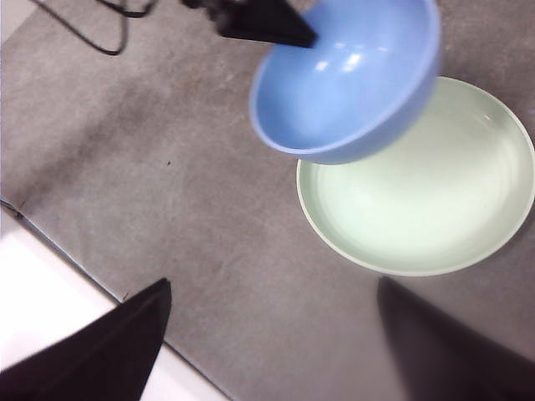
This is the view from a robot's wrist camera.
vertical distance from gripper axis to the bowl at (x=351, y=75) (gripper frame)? Around 5.6 centimetres up, I think.
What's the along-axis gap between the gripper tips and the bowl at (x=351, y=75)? 19.9 centimetres from the fingertips.
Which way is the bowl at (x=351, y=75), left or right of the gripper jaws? Easy: right.
